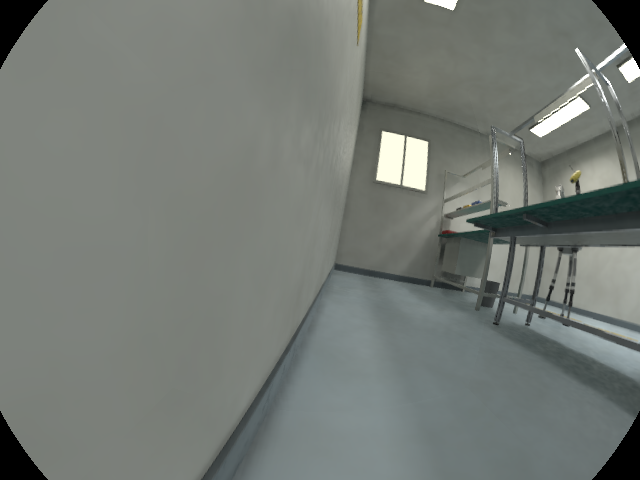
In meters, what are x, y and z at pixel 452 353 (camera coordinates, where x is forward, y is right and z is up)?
(0.722, 0.562, -0.482)

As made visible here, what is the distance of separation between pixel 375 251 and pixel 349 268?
0.427 metres

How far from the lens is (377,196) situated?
9.656 feet

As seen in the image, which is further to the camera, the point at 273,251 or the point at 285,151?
the point at 273,251

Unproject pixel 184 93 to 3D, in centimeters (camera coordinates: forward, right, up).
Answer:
(8.0, -7.0, 7.6)

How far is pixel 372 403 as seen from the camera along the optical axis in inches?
16.57

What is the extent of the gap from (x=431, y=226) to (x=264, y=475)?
3193 millimetres

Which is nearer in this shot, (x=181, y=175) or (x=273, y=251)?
(x=181, y=175)

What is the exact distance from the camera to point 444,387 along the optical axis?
481 millimetres

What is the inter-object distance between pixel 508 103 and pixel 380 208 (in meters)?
2.555

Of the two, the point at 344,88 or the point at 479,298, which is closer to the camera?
the point at 344,88

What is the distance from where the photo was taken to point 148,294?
0.283ft

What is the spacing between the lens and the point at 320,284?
1.217 metres

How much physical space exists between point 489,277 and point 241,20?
3.860 meters

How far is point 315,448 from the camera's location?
0.874 feet

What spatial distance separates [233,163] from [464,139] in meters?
3.931

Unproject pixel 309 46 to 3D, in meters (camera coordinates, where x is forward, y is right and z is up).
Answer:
(0.226, -0.015, 0.276)

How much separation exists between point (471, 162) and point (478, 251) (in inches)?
60.47

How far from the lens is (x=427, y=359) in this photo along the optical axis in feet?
2.209

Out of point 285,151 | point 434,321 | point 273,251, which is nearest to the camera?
point 285,151

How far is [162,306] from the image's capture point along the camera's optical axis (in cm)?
9.7

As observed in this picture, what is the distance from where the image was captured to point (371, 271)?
2.922 m

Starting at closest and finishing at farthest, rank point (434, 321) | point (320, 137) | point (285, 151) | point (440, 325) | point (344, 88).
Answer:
point (285, 151)
point (320, 137)
point (344, 88)
point (440, 325)
point (434, 321)
